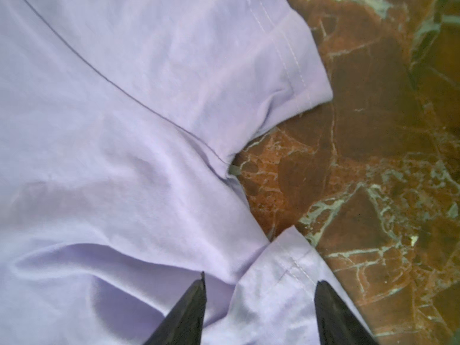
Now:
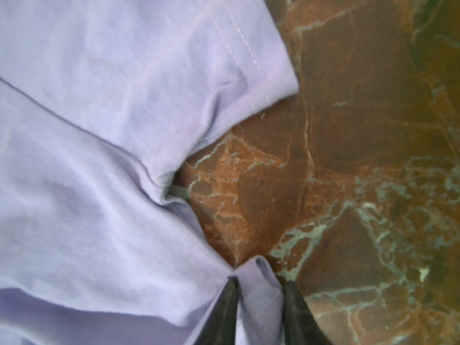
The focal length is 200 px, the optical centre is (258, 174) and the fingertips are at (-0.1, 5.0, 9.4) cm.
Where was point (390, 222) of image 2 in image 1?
[391, 200]
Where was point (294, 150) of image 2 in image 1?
[323, 142]
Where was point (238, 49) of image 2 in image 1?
[290, 67]
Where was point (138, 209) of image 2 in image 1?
[204, 181]
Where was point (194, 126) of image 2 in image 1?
[251, 120]
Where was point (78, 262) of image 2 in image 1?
[148, 223]
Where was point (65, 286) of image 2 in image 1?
[136, 241]
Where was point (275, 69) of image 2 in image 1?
[316, 82]
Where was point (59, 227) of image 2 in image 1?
[139, 191]
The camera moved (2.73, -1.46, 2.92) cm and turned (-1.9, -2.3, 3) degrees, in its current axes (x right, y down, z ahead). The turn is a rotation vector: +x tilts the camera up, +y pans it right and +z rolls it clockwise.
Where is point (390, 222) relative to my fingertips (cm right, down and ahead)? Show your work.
In image 1: (391, 200)
Lens distortion: small
With the camera's turn undone = (391, 200) rotated by (1.9, 2.3, -3) degrees = (403, 187)
Shift in y = 187 - 222 = -35 px
Pixels from centre = 187 - 174 = 13 px
Depth = (focal length × move down - pixels from centre × move ahead) / shift = (200 × (-1.46) - 13 × 2.92) / (-35) = (-292 - 37.96) / (-35) = -329.96 / (-35) = 9.4 cm
Right of the camera ≈ 6.2 cm
Down from the camera ≈ 2.1 cm
Offset = (right, down, depth) - fingertips = (6.2, 2.1, 9.4) - (-0.1, 5.0, 9.4) = (6.3, -2.9, 0.0) cm
Would the fingertips close on that exact spot? no
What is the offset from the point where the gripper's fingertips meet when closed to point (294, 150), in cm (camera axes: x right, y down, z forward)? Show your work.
In image 1: (323, 142)
Lens distortion: small
With the camera's turn undone = (323, 142) rotated by (1.9, 2.3, -3) degrees = (330, 131)
Shift in x = 330 - 294 = 36 px
Pixels from centre = 330 - 258 = 72 px
Depth = (focal length × move right - pixels from centre × move ahead) / shift = (200 × 2.73 - 72 × 2.92) / 36 = (546 - 210.24) / 36 = 335.76 / 36 = 9.3 cm
Right of the camera = (x - centre x) × depth / focal length = (294 - 258) × 9.3 / 200 = 1.7 cm
Down from the camera = (y - centre y) × depth / focal length = (150 - 174) × 9.3 / 200 = -1.1 cm
Offset = (right, down, depth) - fingertips = (1.7, -1.1, 9.3) - (-0.1, 5.0, 9.4) = (1.8, -6.1, -0.1) cm
Would the fingertips close on that exact spot? no
